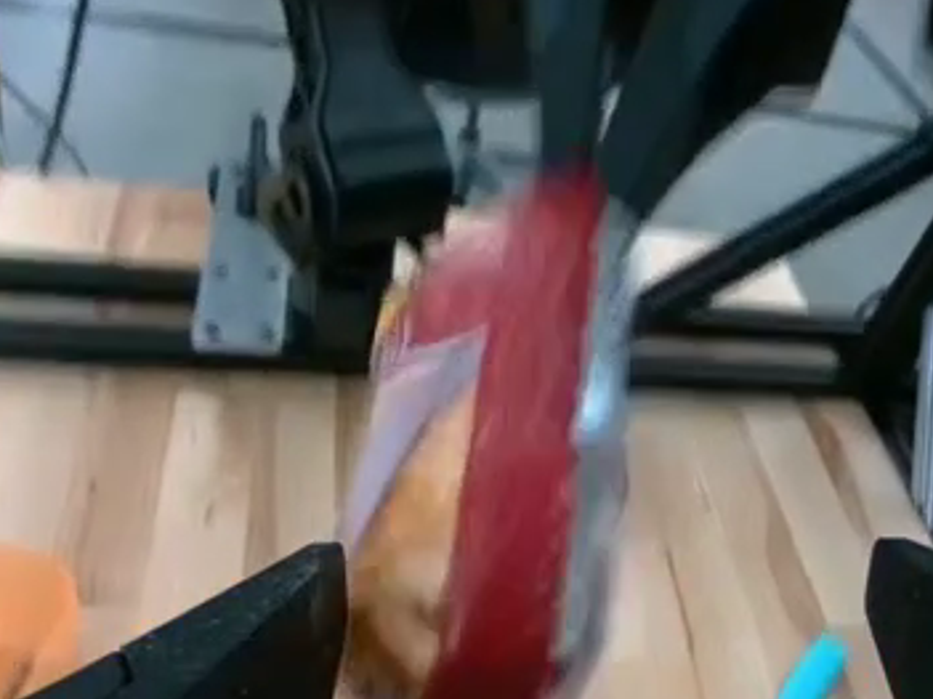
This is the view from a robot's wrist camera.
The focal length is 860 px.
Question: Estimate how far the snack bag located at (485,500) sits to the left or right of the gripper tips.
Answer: Left: 1.6 centimetres

